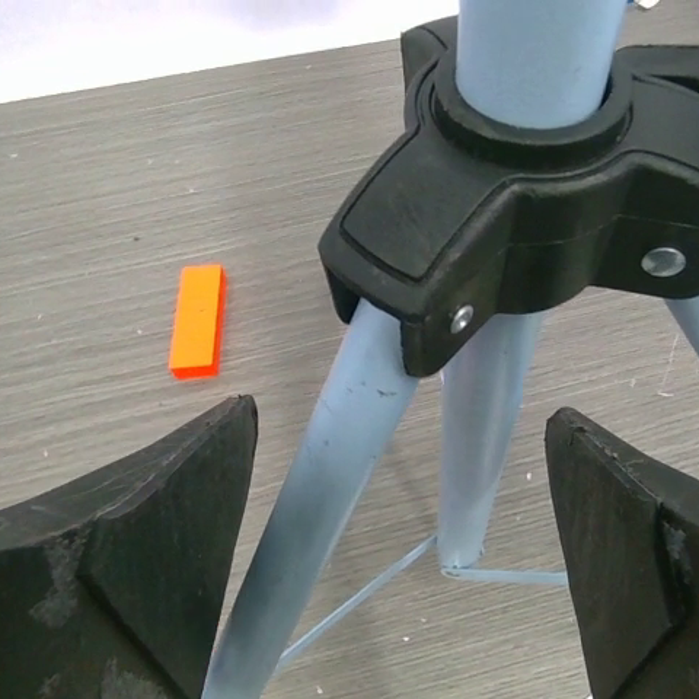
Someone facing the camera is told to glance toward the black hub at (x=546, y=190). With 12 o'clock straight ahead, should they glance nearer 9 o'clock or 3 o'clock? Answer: 9 o'clock
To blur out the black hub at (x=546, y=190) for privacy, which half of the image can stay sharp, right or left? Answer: Left
